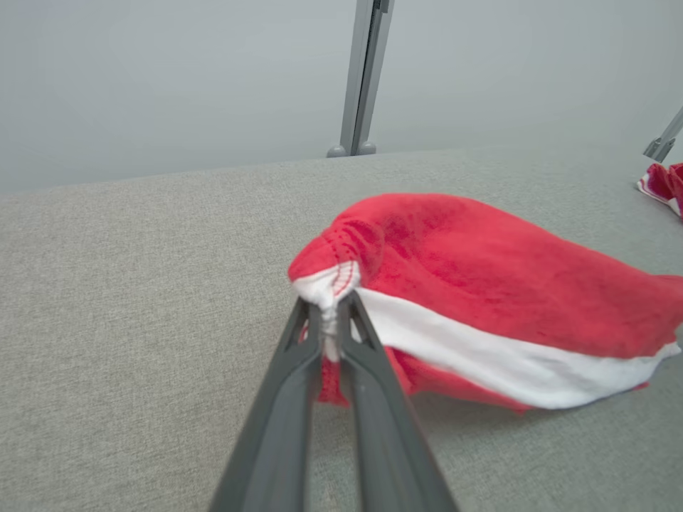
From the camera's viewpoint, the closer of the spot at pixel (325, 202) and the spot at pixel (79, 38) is the spot at pixel (325, 202).
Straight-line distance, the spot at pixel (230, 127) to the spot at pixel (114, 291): 468 millimeters.
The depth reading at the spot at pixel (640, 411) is 214 millimeters.
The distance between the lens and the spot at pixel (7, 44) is 438 millimeters.
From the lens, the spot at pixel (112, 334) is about 206 millimeters away.
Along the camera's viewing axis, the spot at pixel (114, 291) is 230 millimeters out.
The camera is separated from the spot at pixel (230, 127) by 622 millimeters.
